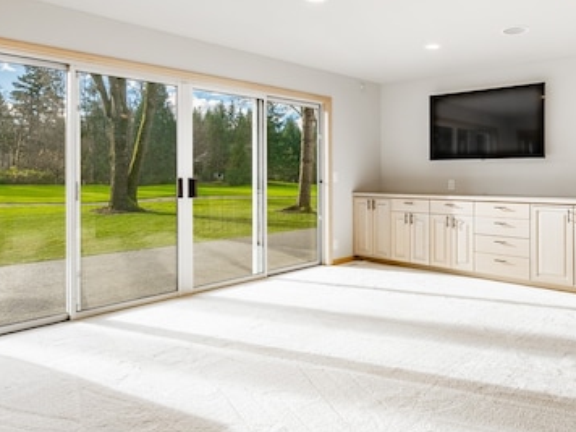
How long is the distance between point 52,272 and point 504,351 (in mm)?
3536

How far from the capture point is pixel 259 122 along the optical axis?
526 centimetres

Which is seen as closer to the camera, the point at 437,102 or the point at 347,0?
the point at 347,0

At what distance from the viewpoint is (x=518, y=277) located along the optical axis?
15.0 feet

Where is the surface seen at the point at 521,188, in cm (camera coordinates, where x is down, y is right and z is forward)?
(-32, 278, 507)

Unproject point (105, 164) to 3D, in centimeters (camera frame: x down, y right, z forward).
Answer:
(-47, -152, 431)

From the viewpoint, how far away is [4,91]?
384cm

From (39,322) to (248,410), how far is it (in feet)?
7.61

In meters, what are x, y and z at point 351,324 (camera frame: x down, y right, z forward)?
(0.84, 0.53, 3.68)

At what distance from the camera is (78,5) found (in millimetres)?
3808

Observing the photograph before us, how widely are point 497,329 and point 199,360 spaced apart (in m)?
2.13

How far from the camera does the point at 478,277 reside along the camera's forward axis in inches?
196

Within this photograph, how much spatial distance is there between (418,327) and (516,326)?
0.77 meters

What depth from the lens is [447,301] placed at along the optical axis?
4.14 metres

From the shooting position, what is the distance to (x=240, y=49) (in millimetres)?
4873

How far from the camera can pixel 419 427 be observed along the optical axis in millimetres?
2157

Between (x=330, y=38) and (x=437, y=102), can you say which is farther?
(x=437, y=102)

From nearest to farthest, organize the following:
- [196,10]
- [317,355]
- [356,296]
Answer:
[317,355], [196,10], [356,296]

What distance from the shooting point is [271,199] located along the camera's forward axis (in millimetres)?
5424

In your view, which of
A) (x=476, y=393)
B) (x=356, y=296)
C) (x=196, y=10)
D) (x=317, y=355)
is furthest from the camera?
(x=356, y=296)

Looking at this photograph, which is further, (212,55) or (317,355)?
(212,55)

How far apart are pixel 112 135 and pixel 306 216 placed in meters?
2.46

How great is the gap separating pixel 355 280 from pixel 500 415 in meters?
2.94
